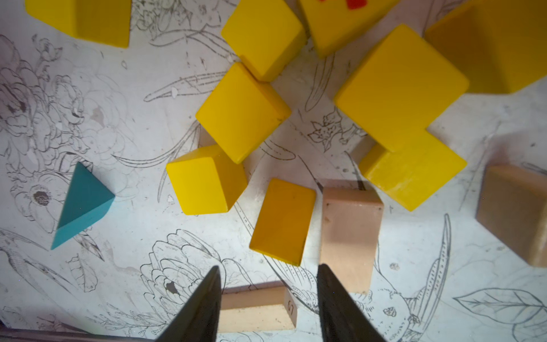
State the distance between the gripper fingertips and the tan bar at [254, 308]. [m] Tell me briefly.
The separation between the fingertips and the tan bar at [254, 308] measures 0.071m.
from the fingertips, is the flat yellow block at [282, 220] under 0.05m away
Yes.
